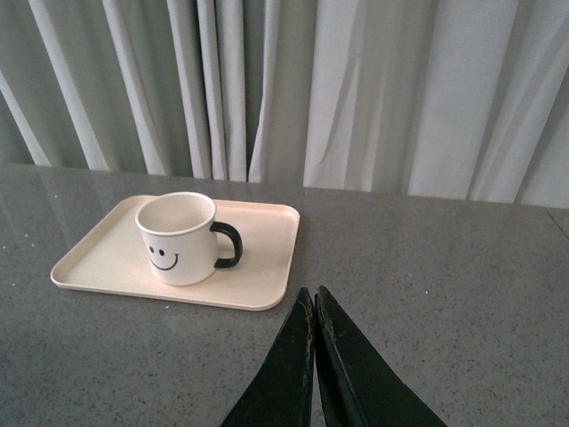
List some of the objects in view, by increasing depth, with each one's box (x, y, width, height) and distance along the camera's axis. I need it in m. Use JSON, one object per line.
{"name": "white smiley face mug", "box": [135, 192, 108, 94], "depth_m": 0.478}
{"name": "beige tray", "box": [51, 196, 249, 114], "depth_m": 0.491}
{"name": "white curtain", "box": [0, 0, 569, 207], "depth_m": 0.516}

